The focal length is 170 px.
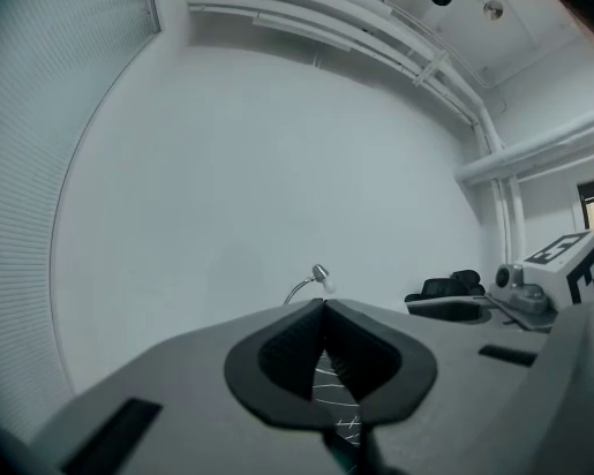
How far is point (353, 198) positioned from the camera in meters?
1.044

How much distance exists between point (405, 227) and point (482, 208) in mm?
1600

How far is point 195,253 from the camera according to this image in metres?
0.828

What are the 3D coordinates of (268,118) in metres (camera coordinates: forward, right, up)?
(0.959, -0.205, 0.749)

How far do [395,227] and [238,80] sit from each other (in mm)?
1541

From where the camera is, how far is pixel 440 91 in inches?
42.14

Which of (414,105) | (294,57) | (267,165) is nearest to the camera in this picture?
(267,165)

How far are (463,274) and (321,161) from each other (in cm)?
153.9

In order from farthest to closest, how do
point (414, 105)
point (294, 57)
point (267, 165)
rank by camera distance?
point (414, 105)
point (294, 57)
point (267, 165)

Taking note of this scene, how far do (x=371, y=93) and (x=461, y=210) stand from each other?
60.59 inches

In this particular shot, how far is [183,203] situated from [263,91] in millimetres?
902

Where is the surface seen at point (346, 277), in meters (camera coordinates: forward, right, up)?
(0.988, 0.285, -0.238)

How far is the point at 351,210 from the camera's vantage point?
3.383 feet

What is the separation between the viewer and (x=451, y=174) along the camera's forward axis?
4.483 ft

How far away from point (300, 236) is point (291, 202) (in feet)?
0.653

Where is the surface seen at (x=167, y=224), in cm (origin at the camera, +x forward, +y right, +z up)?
(80.0, -65.6, 5.2)

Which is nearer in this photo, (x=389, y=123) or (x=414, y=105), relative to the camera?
(x=389, y=123)

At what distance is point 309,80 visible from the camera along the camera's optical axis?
3.477ft

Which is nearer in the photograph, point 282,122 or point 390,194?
point 282,122

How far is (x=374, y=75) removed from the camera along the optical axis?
1.243 meters

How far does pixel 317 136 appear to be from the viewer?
3.365 feet

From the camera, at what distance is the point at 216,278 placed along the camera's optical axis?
2.772ft
